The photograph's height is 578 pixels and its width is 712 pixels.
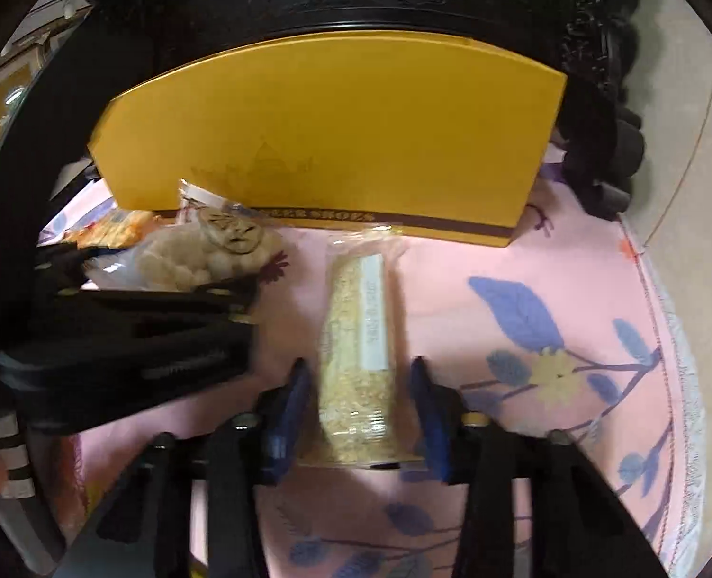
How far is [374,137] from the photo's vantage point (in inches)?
4.93

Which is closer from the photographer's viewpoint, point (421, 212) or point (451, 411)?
point (451, 411)

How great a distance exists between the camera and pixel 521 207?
0.456 feet

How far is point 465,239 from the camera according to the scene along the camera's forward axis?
0.171 metres

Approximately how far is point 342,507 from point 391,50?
0.596 ft

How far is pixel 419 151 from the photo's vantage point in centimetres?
12.7

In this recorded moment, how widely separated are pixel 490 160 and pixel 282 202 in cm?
12.0

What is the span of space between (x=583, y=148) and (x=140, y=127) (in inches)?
14.97

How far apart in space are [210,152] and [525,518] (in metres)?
0.245

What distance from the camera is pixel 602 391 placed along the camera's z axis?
0.107 m

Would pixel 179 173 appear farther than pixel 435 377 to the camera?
Yes

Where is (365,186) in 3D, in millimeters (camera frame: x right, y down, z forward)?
(5, -55, 150)

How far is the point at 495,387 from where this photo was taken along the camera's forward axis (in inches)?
4.61

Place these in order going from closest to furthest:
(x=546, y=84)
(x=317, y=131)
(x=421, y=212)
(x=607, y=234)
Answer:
(x=546, y=84) → (x=317, y=131) → (x=421, y=212) → (x=607, y=234)

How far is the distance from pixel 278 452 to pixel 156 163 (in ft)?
0.638

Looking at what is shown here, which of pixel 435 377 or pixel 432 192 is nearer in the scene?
pixel 435 377

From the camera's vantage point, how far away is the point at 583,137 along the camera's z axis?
0.198 metres

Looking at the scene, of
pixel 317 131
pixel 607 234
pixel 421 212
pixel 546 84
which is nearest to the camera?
pixel 546 84

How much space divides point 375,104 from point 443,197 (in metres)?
0.061

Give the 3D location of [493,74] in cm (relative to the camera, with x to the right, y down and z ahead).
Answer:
(5.6, -8.9, 8.6)

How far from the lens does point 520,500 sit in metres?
0.083

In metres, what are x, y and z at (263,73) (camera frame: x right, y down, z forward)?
(-0.044, -0.101, 0.103)

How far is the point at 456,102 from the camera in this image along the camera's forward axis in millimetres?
102
